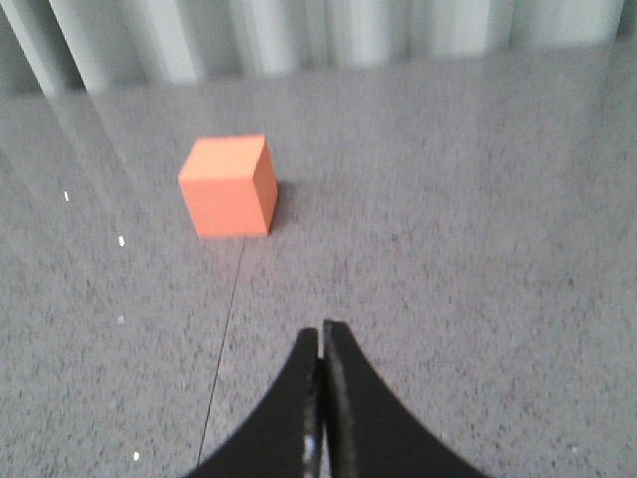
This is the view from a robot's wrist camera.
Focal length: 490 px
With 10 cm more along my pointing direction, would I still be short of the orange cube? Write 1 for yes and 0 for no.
1

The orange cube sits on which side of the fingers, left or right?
Left.

